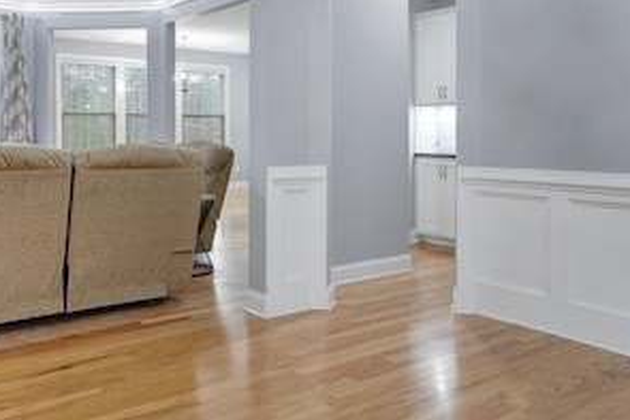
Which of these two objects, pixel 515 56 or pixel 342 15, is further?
pixel 342 15

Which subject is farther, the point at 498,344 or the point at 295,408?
the point at 498,344

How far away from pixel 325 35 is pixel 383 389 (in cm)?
217

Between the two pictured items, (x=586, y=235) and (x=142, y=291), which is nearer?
(x=586, y=235)

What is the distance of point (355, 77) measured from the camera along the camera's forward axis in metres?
4.60

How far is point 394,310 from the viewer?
3947mm

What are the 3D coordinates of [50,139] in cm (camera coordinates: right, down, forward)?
(-329, -93, 814)

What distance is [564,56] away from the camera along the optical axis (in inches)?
127

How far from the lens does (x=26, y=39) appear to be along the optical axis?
302 inches

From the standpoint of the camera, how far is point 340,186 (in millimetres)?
4621

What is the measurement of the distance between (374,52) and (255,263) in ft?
6.02

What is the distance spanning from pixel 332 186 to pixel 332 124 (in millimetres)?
471

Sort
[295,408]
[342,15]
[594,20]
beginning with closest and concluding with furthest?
1. [295,408]
2. [594,20]
3. [342,15]

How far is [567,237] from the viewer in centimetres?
334

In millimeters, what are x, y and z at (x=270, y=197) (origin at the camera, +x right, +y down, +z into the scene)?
(-258, -94, 3836)

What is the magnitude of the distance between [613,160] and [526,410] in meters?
1.35

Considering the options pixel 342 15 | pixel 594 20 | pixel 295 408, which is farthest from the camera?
pixel 342 15

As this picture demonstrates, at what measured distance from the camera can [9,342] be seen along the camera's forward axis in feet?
11.6

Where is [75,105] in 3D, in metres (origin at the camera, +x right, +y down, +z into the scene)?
(-3.85, -1.75, 10.43)

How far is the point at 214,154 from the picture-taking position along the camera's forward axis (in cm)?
527

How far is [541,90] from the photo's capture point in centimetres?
337

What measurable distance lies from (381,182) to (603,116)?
1985 millimetres

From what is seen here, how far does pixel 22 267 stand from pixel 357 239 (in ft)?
7.20
